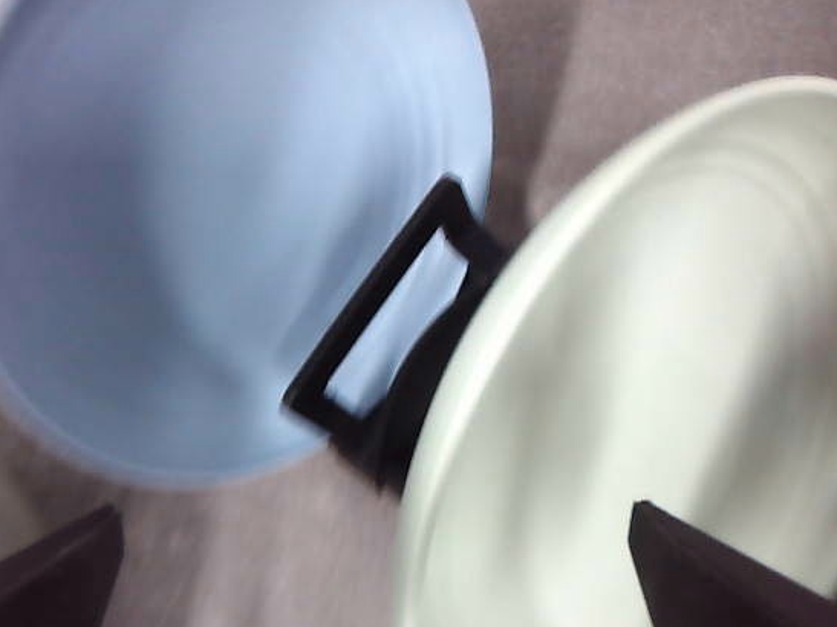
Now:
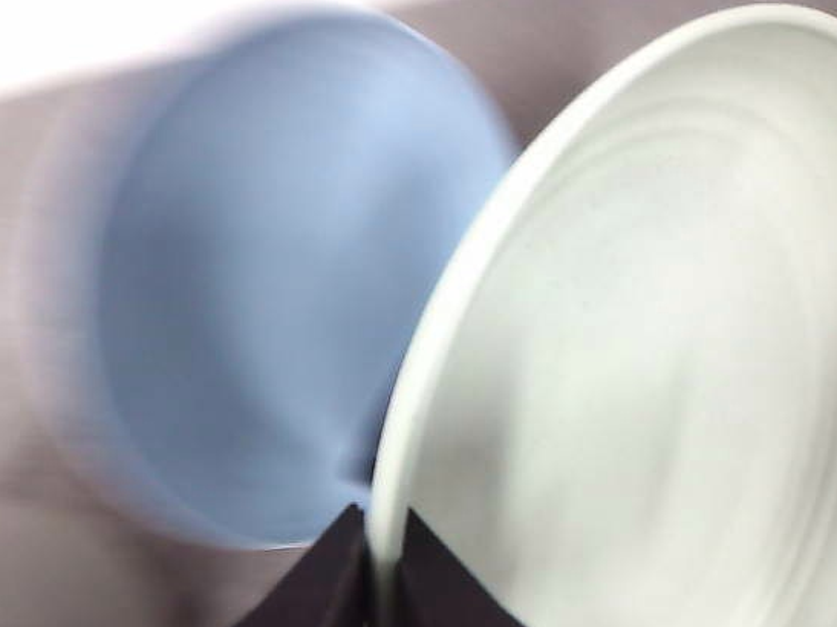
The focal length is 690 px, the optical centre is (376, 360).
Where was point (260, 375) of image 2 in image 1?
[184, 288]
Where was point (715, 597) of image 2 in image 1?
hidden
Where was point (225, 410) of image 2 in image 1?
[142, 325]
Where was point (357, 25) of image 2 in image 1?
out of view
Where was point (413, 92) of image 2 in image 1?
out of view
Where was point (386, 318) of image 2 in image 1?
[328, 235]
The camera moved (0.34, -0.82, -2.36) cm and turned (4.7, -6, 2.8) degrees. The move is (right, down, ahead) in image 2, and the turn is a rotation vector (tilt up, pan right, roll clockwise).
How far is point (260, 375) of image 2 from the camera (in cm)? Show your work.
Same point in image 1: (184, 288)
Lens distortion: small
Corrected for the turn = (184, 288) rotated by (-4.7, 6, -2.8) degrees = (259, 353)
Disparity in y = 353 - 375 = -22 px
Pixels from centre = 353 - 360 = -7 px
Depth = (focal length * move down - pixels from centre * move ahead) / disparity = (690 * (-0.82) - (-7) * (-2.36)) / (-22) = (-565.8 - 16.52) / (-22) = -582.32 / (-22) = 26.5 cm
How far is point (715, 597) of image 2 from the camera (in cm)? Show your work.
Same point in image 1: hidden, so can't triangulate
Estimated depth ≈ 18.3 cm
